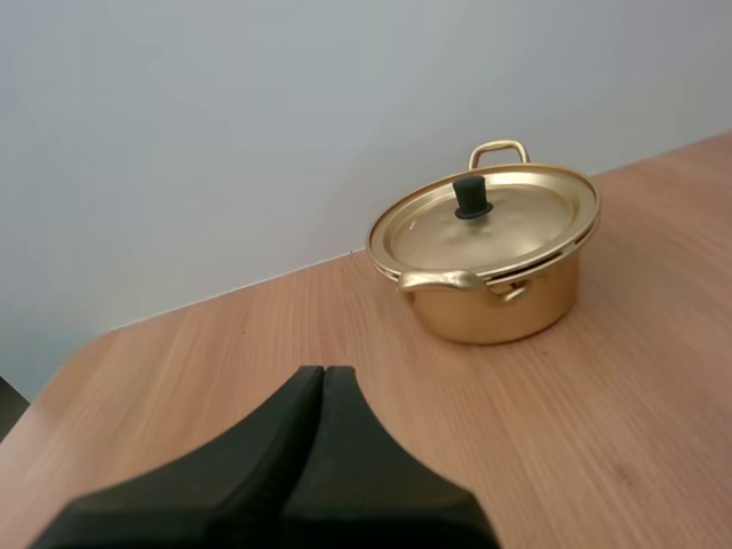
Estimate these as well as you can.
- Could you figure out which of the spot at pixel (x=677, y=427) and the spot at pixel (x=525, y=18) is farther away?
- The spot at pixel (x=525, y=18)
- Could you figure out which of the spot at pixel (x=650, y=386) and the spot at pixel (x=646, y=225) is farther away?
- The spot at pixel (x=646, y=225)
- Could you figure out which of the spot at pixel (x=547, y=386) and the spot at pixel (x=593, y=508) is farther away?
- The spot at pixel (x=547, y=386)
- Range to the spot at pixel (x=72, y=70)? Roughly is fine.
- Around 384 mm
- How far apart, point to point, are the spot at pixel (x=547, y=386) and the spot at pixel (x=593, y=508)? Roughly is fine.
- Around 79 mm
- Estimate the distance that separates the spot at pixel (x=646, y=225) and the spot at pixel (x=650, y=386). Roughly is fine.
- Around 185 mm
